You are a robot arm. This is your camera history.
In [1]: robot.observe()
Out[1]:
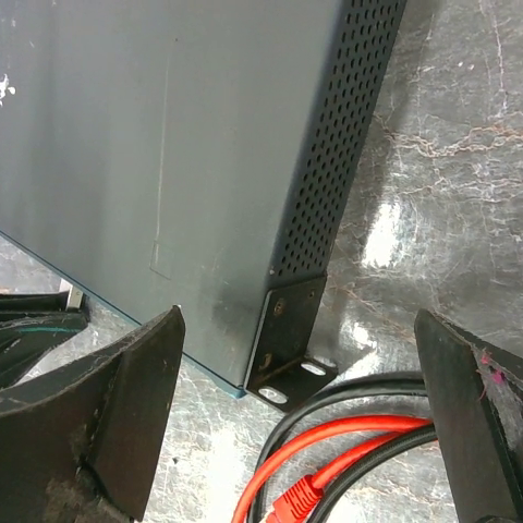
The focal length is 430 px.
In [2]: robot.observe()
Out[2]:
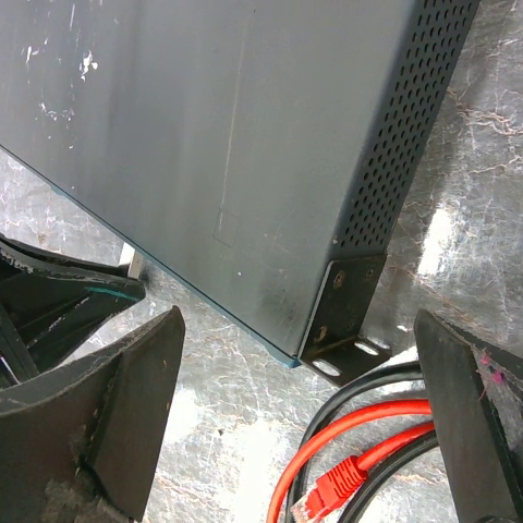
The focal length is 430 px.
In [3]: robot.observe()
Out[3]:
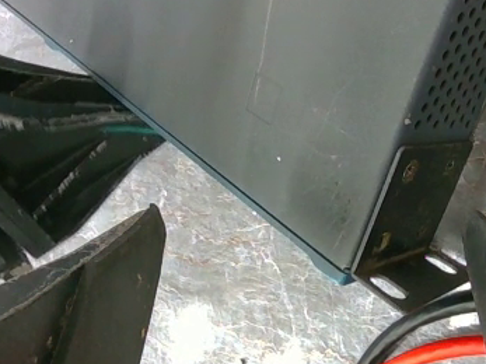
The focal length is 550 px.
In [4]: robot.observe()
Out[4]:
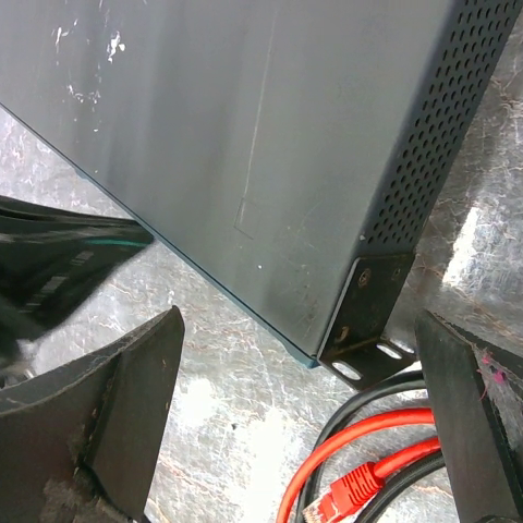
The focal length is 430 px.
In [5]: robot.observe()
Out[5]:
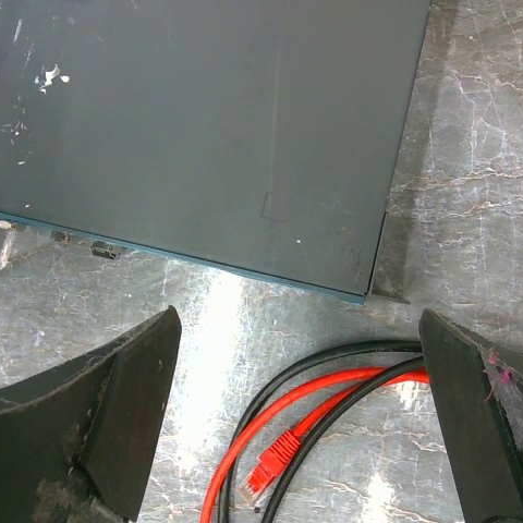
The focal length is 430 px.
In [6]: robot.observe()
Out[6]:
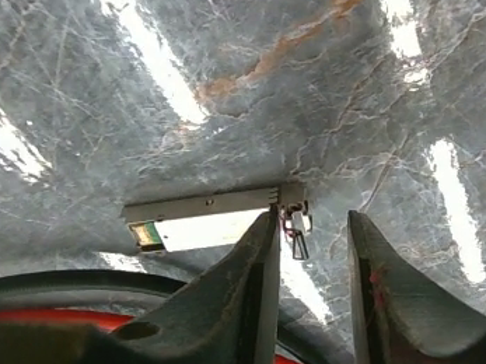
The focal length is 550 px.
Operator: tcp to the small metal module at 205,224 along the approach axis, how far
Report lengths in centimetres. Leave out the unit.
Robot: 0.7
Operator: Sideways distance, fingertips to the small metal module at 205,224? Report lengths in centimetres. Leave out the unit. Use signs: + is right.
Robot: -3.2
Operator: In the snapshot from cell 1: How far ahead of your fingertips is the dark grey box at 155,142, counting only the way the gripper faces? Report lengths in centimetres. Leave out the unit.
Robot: 6.7
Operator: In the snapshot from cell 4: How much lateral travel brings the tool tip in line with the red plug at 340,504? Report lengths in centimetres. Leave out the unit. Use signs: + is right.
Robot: 1.7
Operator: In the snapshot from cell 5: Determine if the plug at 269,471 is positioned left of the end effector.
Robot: yes
